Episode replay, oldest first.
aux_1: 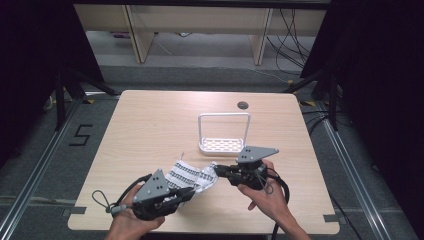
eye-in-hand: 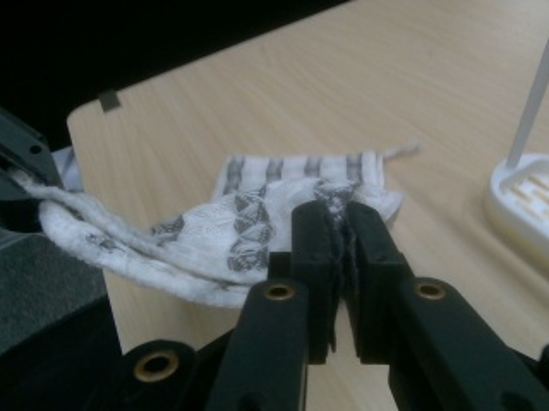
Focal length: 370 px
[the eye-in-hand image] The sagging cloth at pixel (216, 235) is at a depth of 6 inches.
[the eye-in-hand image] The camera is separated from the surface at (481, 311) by 8 inches.
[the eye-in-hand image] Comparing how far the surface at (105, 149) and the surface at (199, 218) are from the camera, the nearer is the surface at (199, 218).
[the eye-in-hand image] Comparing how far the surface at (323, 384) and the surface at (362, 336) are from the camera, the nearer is the surface at (362, 336).
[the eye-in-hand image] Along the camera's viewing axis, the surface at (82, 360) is 14 inches out.
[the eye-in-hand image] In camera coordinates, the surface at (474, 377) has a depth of 2 inches.
